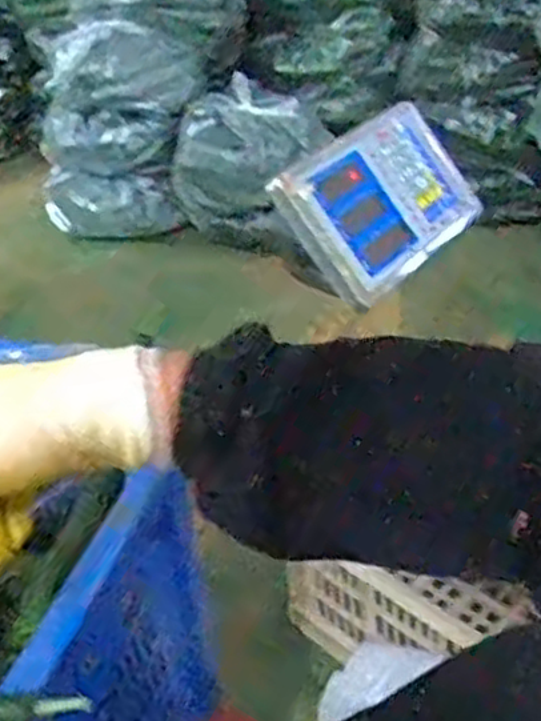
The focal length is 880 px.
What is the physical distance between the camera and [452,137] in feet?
6.25

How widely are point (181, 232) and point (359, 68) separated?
56.6 cm

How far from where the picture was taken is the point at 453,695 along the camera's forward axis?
2.221 feet

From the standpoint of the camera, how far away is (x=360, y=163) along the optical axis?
86.3 cm

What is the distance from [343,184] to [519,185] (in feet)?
4.01

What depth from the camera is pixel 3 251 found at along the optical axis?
2186mm

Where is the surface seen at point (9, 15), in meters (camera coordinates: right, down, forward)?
(-0.712, -0.941, 2.384)

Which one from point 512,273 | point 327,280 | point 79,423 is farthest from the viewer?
point 512,273

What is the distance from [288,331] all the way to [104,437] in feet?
5.57

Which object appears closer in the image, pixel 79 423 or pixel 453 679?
pixel 79 423

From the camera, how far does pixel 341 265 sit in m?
0.81

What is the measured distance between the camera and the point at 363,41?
6.568ft

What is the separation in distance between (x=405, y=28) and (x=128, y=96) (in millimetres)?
651

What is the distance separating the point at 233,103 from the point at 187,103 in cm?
11.4

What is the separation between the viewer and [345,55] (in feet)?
6.63

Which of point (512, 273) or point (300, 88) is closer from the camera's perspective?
point (512, 273)

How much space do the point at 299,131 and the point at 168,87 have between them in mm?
293

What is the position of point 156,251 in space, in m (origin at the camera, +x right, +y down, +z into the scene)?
(-0.263, -0.253, 2.049)

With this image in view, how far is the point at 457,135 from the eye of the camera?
1898 mm

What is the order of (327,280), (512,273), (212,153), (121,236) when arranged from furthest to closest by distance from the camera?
(121,236)
(212,153)
(512,273)
(327,280)

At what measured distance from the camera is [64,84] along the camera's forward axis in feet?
6.04

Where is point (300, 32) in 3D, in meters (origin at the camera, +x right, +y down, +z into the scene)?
(0.069, -0.763, 2.009)
